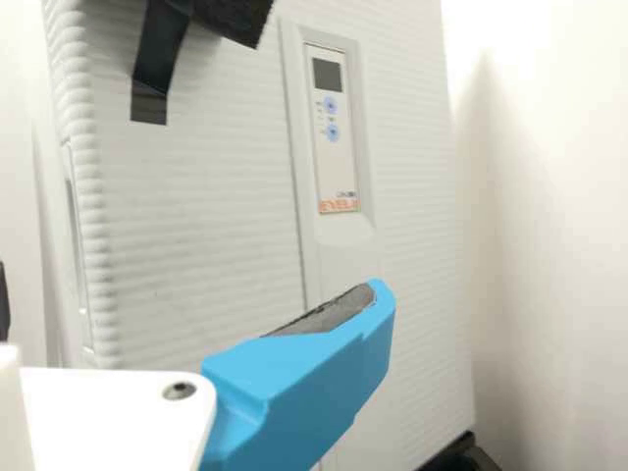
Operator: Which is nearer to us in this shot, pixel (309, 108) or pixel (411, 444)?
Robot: pixel (309, 108)
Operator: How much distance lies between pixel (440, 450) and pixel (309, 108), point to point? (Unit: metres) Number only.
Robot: 0.272
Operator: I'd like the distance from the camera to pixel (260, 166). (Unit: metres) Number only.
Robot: 0.239
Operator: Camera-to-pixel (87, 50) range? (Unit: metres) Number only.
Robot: 0.191
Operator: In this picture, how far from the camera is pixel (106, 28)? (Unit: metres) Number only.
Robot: 0.195
